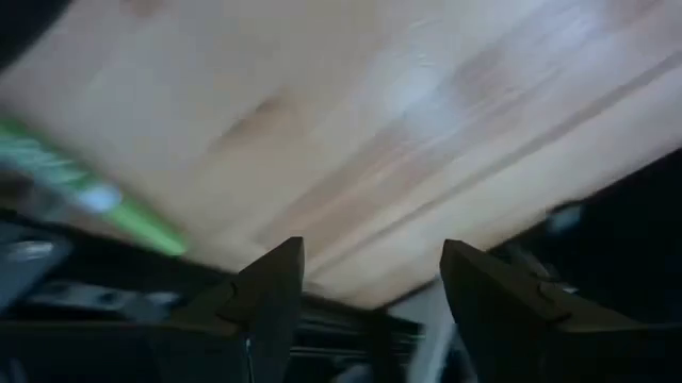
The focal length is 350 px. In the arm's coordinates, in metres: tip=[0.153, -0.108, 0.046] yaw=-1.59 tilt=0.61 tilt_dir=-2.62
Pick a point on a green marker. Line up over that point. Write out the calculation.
Green marker: at (27, 153)
Where the gripper would land: (316, 129)
Error right in the picture ≈ -0.098 m
Error up in the picture ≈ 0.020 m, ignoring height (the point only appears below the landing spot because of the viewpoint)
Picture right, in the arm's axes = (cos(yaw), sin(yaw)) = (cos(-1.59), sin(-1.59)) = (-0.019, -1.000)
Picture up, in the arm's axes = (-sin(yaw), cos(yaw)) = (1.000, -0.019)
Move = error right · picture right + error up · picture up = -0.098 · (-0.019, -1.000) + 0.020 · (1.000, -0.019) = (0.022, 0.098) m
Target = tip + move = (0.153, -0.108) + (0.022, 0.098) = (0.175, -0.010) m
Distance to move = √(0.022² + 0.098²) = 0.100 m
Lined up before moving (within 0.02 m)? 0.100 ≥ 0.02, so no
